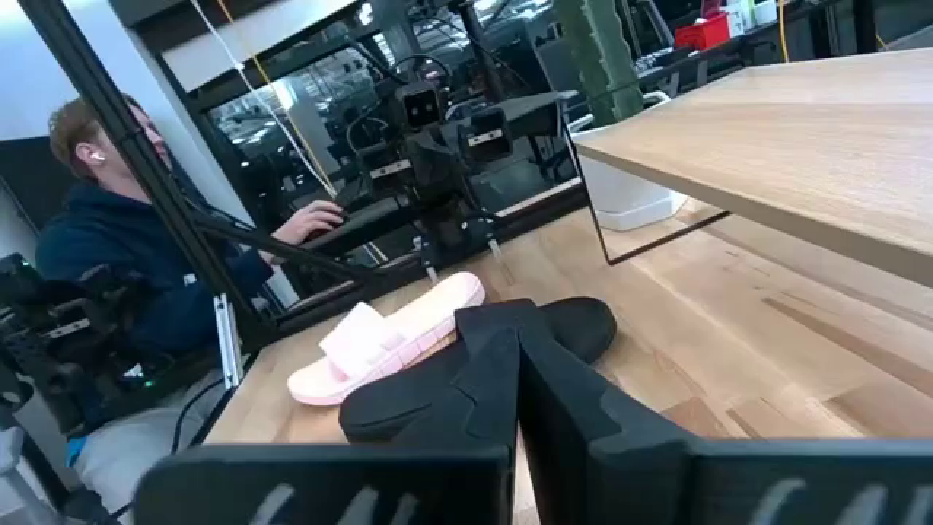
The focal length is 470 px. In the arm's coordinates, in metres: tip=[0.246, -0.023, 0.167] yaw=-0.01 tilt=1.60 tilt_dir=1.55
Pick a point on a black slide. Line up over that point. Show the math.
Black slide: at (389, 401)
Where the gripper would land: below the picture
Error right in the picture ≈ -0.156 m
Error up in the picture ≈ 0.257 m
Picture right, in the arm's axes = (cos(yaw), sin(yaw)) = (cos(-0.01), sin(-0.01)) = (1.000, -0.010)
Picture up, in the arm's axes = (-sin(yaw), cos(yaw)) = (0.010, 1.000)
Move = error right · picture right + error up · picture up = -0.156 · (1.000, -0.010) + 0.257 · (0.010, 1.000) = (-0.153, 0.259) m
New position = tip + move = (0.246, -0.023) + (-0.153, 0.259) = (0.093, 0.236) m
Distance to move = √((-0.153)² + 0.259²) = 0.301 m
Lined up to begin with (within 0.02 m)? 0.301 ≥ 0.02, so no
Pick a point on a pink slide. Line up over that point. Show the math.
Pink slide: at (373, 343)
Where the gripper would land: below the picture
Error right in the picture ≈ -0.185 m
Error up in the picture ≈ 0.353 m
Picture right, in the arm's axes = (cos(yaw), sin(yaw)) = (cos(-0.01), sin(-0.01)) = (1.000, -0.010)
Picture up, in the arm's axes = (-sin(yaw), cos(yaw)) = (0.010, 1.000)
Move = error right · picture right + error up · picture up = -0.185 · (1.000, -0.010) + 0.353 · (0.010, 1.000) = (-0.181, 0.355) m
New position = tip + move = (0.246, -0.023) + (-0.181, 0.355) = (0.065, 0.332) m
Distance to move = √((-0.181)² + 0.355²) = 0.398 m
Lined up to begin with (within 0.02 m)? 0.398 ≥ 0.02, so no
